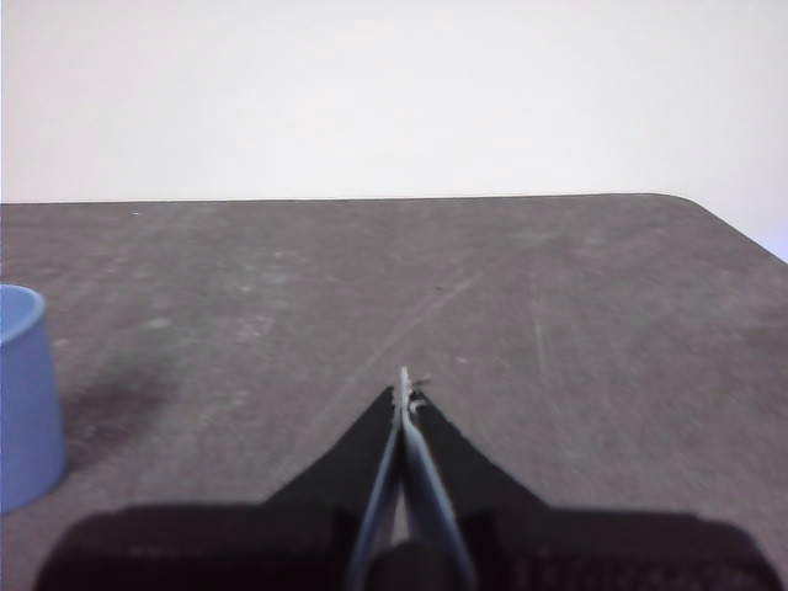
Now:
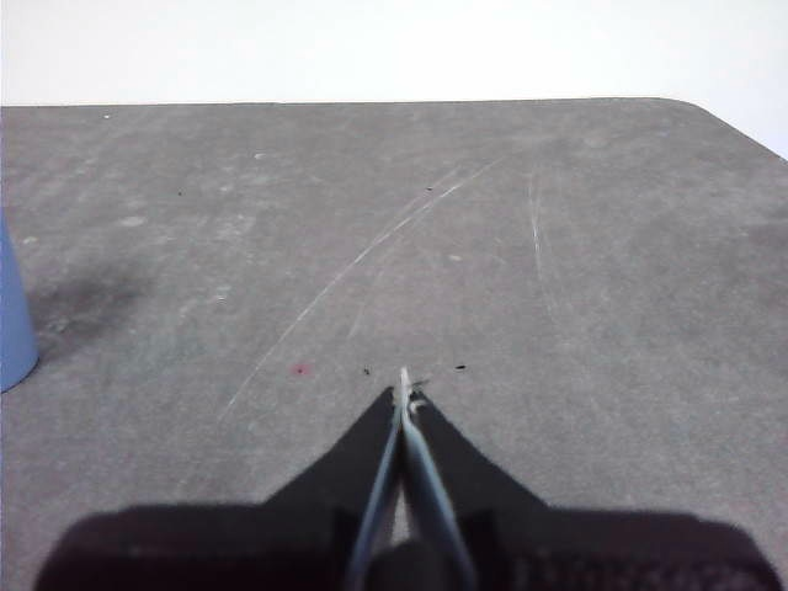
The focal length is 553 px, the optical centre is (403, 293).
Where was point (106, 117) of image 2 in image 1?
[135, 214]
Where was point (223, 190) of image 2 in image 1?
[244, 290]
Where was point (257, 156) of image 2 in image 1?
[277, 255]
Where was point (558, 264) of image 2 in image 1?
[560, 368]
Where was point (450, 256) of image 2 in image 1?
[457, 359]
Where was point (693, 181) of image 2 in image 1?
[690, 281]
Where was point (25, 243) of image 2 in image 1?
[57, 345]
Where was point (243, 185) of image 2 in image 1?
[262, 284]
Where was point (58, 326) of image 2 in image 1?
[86, 433]
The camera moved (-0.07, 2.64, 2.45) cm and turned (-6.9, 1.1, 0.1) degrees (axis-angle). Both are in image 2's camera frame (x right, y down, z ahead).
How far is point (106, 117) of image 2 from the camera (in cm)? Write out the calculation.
Same point in image 1: (135, 214)
Lens distortion: small
Corrected for the turn = (135, 214) rotated by (6.9, -1.1, -0.1) degrees = (115, 144)
Shift in y = 144 − 117 = 27 px
Pixels from centre = 144 − 293 = -149 px
Depth = (focal length × move down − pixels from centre × move ahead) / shift = (553 × 2.64 − (-149) × 2.45) / 27 = (1459.92 − (-365.05)) / 27 = 1824.97 / 27 = 67.6 cm
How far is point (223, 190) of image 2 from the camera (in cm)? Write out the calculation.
Same point in image 1: (244, 290)
Lens distortion: small
Corrected for the turn = (244, 290) rotated by (6.9, -1.1, -0.1) degrees = (231, 223)
Shift in y = 223 − 190 = 33 px
Pixels from centre = 223 − 293 = -70 px
Depth = (focal length × move down − pixels from centre × move ahead) / shift = (553 × 2.64 − (-70) × 2.45) / 33 = (1459.92 − (-171.5)) / 33 = 1631.42 / 33 = 49.4 cm
